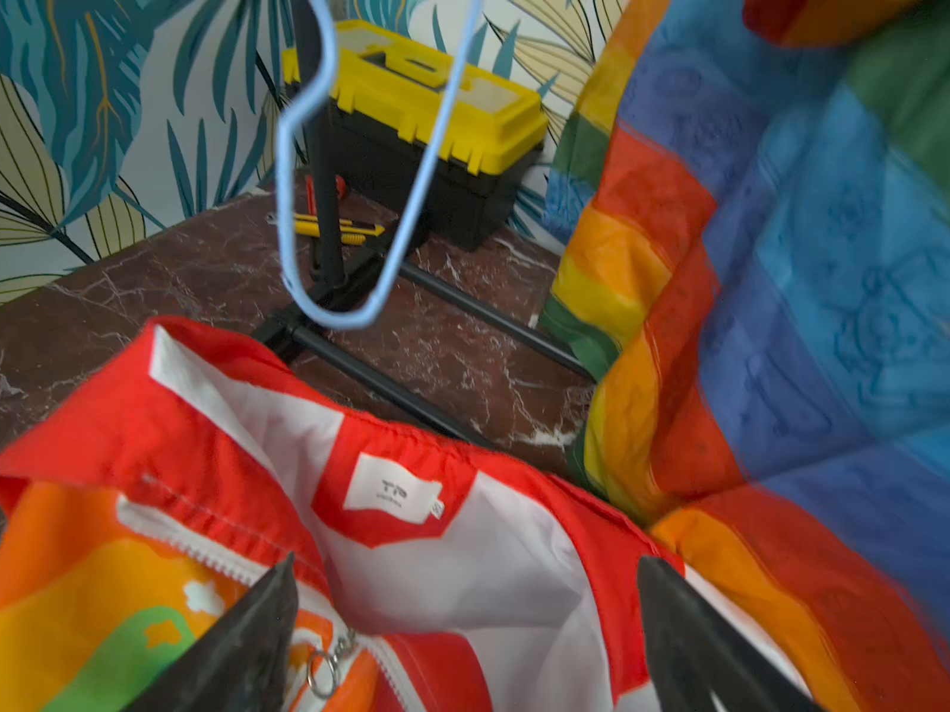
In the photo, the white label at column 387, row 488 is found to the left of the gripper.
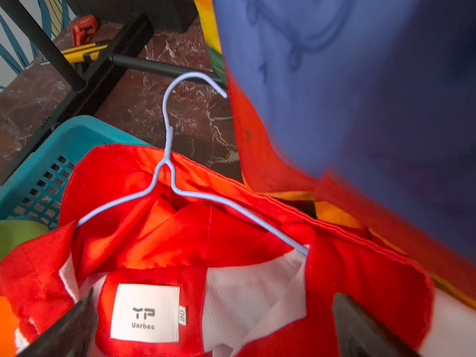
In the photo, the white label at column 145, row 316 is found to the left of the gripper.
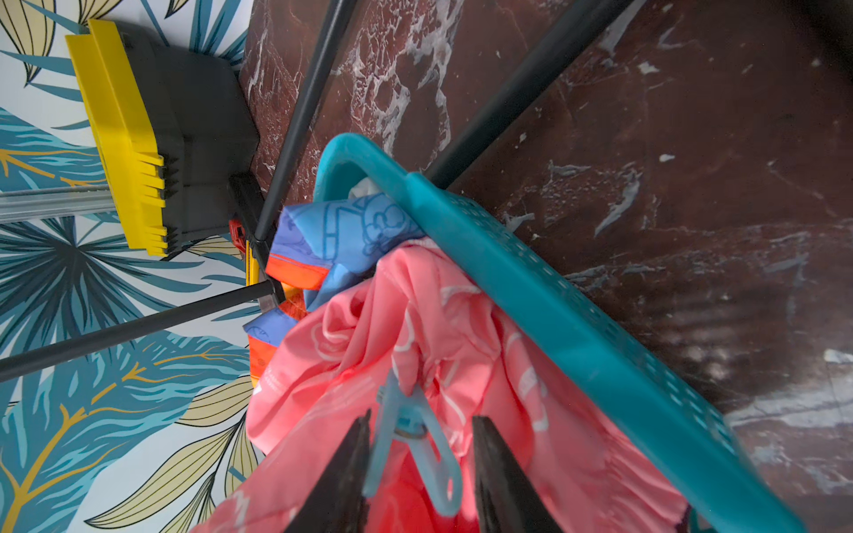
In the photo, the teal basket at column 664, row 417 is found to the right of the gripper.
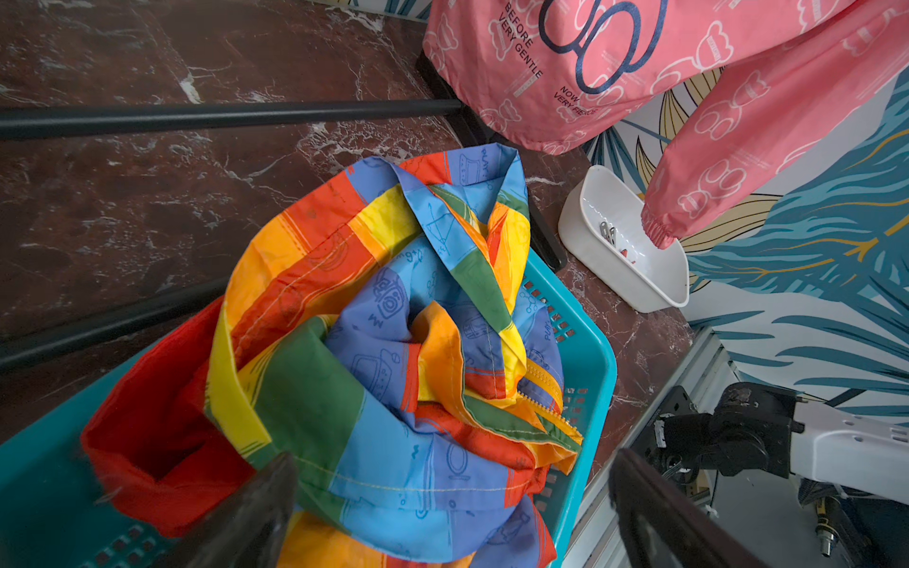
In the photo, the teal plastic basket at column 105, row 543 is found to the left of the gripper.
